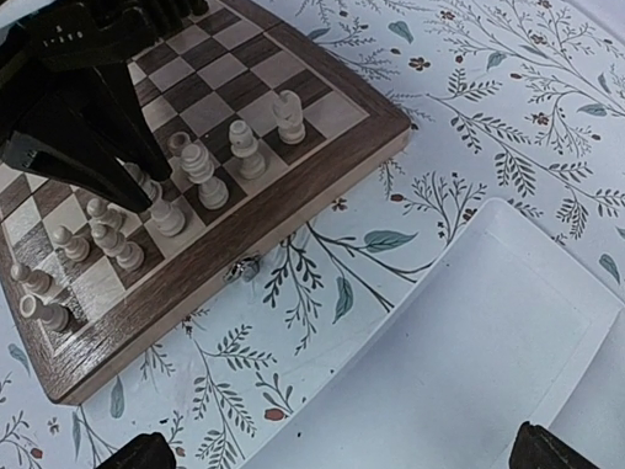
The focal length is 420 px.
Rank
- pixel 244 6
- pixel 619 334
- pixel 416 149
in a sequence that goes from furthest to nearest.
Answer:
pixel 244 6, pixel 416 149, pixel 619 334

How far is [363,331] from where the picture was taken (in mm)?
233

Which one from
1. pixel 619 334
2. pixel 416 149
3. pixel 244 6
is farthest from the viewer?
pixel 244 6

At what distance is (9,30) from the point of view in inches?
4.78

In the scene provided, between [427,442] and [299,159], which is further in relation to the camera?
[299,159]

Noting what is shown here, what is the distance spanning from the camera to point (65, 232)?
218mm

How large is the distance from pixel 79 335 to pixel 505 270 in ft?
0.850

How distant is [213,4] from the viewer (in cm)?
33.3

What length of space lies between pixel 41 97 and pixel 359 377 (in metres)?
0.205

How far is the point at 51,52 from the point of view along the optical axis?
10.5 cm

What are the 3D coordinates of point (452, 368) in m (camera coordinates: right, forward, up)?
(0.078, 0.217, -0.075)

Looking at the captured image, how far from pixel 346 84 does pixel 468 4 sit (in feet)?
0.632

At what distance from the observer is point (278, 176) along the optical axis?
0.820 feet

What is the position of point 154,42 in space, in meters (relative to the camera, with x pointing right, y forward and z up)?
(-0.042, 0.098, 0.050)

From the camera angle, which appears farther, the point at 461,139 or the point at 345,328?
the point at 461,139

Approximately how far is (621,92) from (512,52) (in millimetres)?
113

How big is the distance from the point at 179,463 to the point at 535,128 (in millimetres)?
334

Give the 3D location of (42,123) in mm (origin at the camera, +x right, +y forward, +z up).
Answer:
(-106, 138, 44)

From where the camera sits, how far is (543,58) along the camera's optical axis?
0.315m

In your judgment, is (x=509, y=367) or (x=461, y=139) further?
(x=461, y=139)

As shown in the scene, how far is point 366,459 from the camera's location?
0.659ft

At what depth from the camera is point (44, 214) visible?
25.3cm

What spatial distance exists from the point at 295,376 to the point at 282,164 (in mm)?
125
